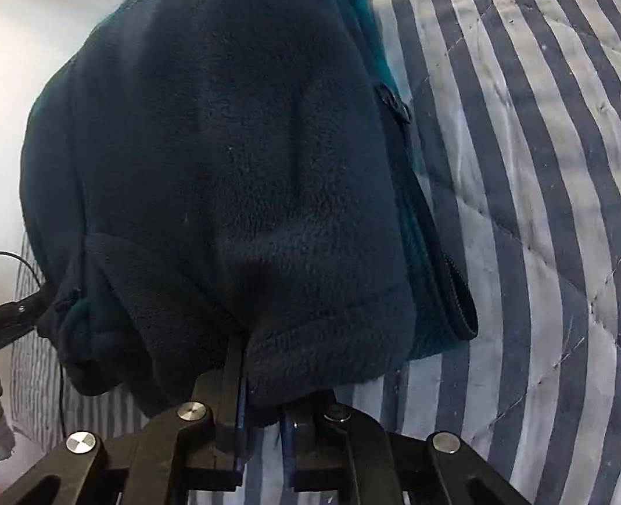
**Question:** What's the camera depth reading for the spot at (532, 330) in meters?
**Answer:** about 0.102m

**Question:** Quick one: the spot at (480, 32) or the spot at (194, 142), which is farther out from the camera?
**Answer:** the spot at (480, 32)

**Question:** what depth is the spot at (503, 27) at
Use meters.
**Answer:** about 0.128m

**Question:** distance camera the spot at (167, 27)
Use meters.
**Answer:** about 0.091m

